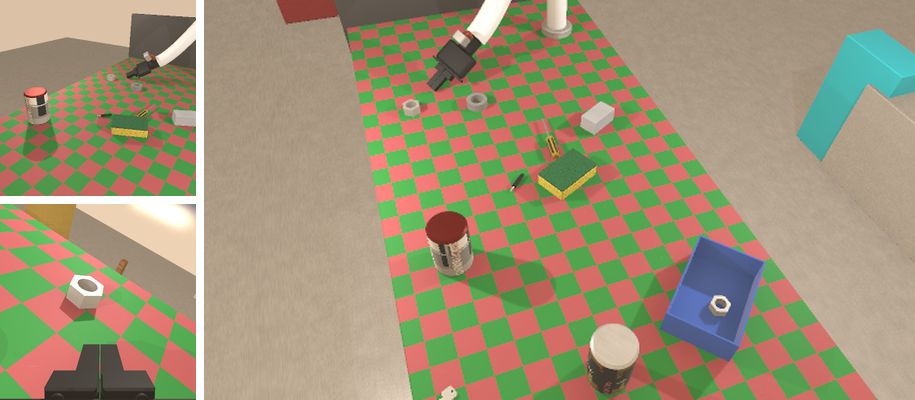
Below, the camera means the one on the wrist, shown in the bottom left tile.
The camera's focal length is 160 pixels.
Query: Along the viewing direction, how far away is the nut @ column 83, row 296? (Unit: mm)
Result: 171 mm.
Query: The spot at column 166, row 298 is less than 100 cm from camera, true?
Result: No.
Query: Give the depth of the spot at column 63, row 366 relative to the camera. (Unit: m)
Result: 0.126 m.
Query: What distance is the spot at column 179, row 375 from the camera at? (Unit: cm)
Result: 15.9 cm.
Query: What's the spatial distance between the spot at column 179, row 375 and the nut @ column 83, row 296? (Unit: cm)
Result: 12.8 cm.
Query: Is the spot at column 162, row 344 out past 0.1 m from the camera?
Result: Yes.
